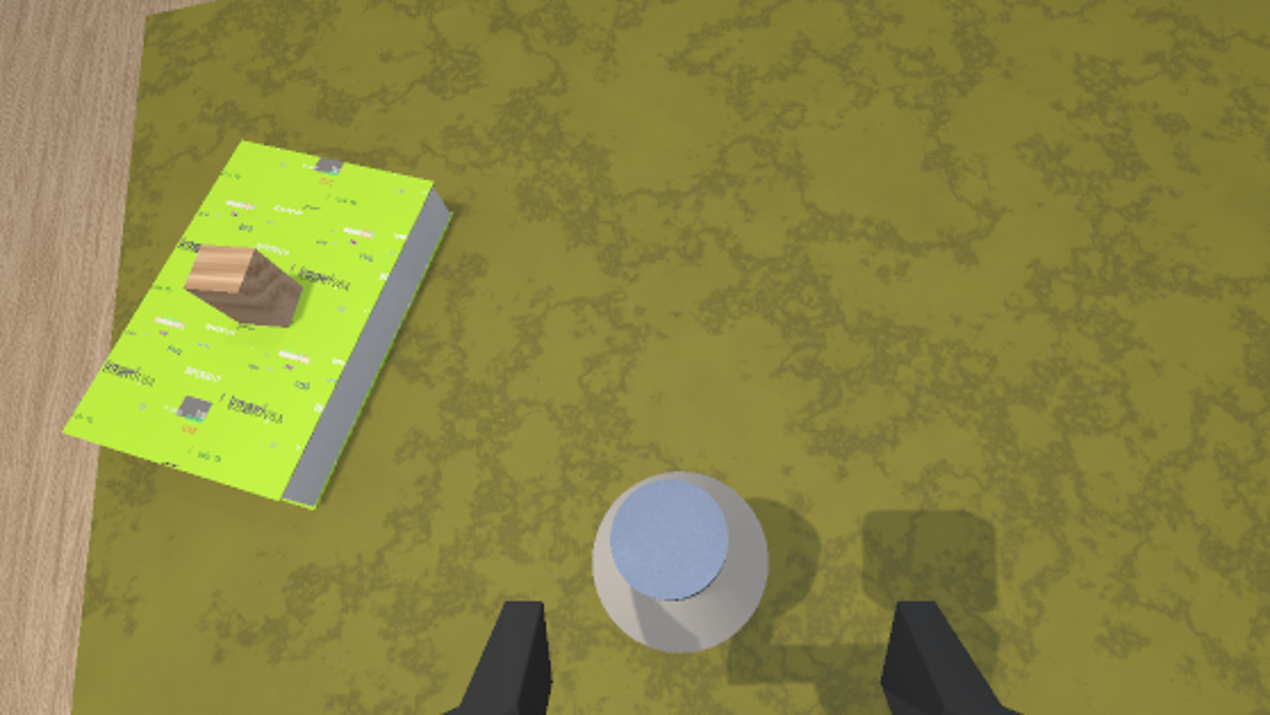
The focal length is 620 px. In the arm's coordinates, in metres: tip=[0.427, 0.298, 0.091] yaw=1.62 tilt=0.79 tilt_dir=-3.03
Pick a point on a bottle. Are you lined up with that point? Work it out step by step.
Bottle: at (679, 561)
Going straight down, the gripper lands at: (715, 634)
Gap right in the image ≈ -0.009 m
Gap up in the image ≈ 0.018 m
Image right, in the arm's axes = (cos(yaw), sin(yaw)) = (cos(1.62), sin(1.62)) = (-0.049, 0.999)
Image up, in the arm's axes = (-sin(yaw), cos(yaw)) = (-0.999, -0.049)
Move = gap right · image right + gap up · image up = -0.009 · (-0.049, 0.999) + 0.018 · (-0.999, -0.049) = (-0.018, -0.010) m
Target = tip + move = (0.427, 0.298) + (-0.018, -0.010) = (0.409, 0.288) m
Length of the move = √((-0.018)² + (-0.010)²) = 0.021 m
Lined up (within 0.02 m)? 0.021 ≥ 0.02, so no
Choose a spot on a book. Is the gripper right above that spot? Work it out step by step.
Book: at (271, 376)
Going straight down, the gripper lands at: (715, 634)
Gap right in the image ≈ -0.253 m
Gap up in the image ≈ 0.136 m
Image right, in the arm's axes = (cos(yaw), sin(yaw)) = (cos(1.62), sin(1.62)) = (-0.049, 0.999)
Image up, in the arm's axes = (-sin(yaw), cos(yaw)) = (-0.999, -0.049)
Move = gap right · image right + gap up · image up = -0.253 · (-0.049, 0.999) + 0.136 · (-0.999, -0.049) = (-0.123, -0.259) m
Target = tip + move = (0.427, 0.298) + (-0.123, -0.259) = (0.304, 0.039) m
Length of the move = √((-0.123)² + (-0.259)²) = 0.287 m
Lined up (within 0.02 m)? 0.287 ≥ 0.02, so no
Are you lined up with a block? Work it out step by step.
Block: at (244, 285)
Going straight down, the gripper lands at: (715, 634)
Gap right in the image ≈ -0.248 m
Gap up in the image ≈ 0.172 m
Image right, in the arm's axes = (cos(yaw), sin(yaw)) = (cos(1.62), sin(1.62)) = (-0.049, 0.999)
Image up, in the arm's axes = (-sin(yaw), cos(yaw)) = (-0.999, -0.049)
Move = gap right · image right + gap up · image up = -0.248 · (-0.049, 0.999) + 0.172 · (-0.999, -0.049) = (-0.160, -0.256) m
Target = tip + move = (0.427, 0.298) + (-0.160, -0.256) = (0.267, 0.042) m
Length of the move = √((-0.160)² + (-0.256)²) = 0.302 m
Lined up (within 0.02 m)? 0.302 ≥ 0.02, so no
